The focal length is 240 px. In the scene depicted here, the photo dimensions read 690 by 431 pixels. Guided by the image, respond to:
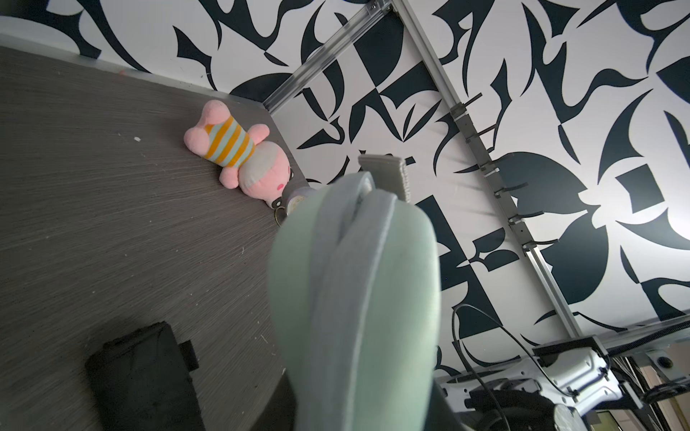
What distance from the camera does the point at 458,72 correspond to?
62.0 cm

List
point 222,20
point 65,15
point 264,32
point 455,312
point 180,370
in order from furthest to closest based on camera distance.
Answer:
point 455,312 → point 264,32 → point 222,20 → point 65,15 → point 180,370

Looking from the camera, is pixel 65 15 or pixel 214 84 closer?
pixel 65 15

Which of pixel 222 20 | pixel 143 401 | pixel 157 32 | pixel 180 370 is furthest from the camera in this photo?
pixel 222 20

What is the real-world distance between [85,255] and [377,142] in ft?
2.04

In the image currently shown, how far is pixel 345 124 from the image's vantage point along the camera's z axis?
2.378ft

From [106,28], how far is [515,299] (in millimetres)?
1002

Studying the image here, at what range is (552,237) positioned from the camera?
2.046 ft

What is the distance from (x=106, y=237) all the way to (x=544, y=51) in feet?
2.83

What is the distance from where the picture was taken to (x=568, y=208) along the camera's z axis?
1.981 feet

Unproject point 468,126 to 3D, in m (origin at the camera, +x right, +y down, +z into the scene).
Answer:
(0.295, -0.192, 0.611)

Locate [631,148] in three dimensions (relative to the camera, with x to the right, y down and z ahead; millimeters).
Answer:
(637, -126, 549)

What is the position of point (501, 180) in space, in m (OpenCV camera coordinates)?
(0.377, -0.064, 0.608)

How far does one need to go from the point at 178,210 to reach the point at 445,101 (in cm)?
62.3

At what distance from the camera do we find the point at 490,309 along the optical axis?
70.7cm

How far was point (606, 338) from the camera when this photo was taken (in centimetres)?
62.7

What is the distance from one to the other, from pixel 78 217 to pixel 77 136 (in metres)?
0.10

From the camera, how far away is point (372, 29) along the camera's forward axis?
65.6cm

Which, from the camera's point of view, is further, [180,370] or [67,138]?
[67,138]

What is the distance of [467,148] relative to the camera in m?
0.65

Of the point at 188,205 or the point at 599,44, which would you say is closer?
the point at 188,205

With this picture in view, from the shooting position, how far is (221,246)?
0.38 m

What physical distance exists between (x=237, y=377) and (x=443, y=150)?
25.10 inches
